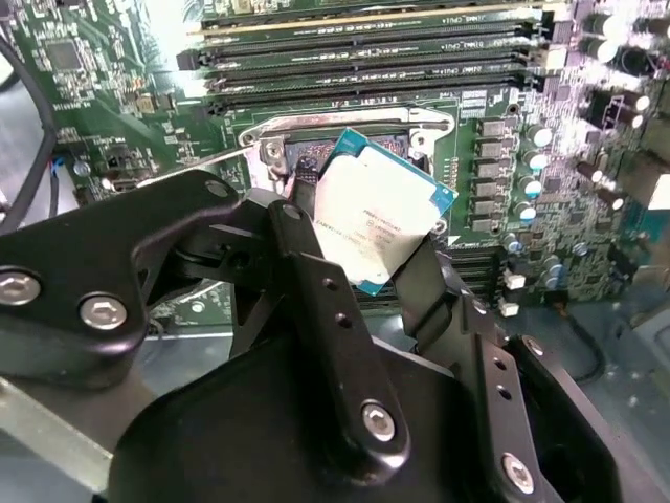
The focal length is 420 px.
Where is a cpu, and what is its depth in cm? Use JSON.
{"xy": [379, 215], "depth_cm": 14.3}
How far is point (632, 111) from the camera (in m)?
0.183
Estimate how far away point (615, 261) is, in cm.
23.1
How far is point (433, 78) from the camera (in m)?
0.184
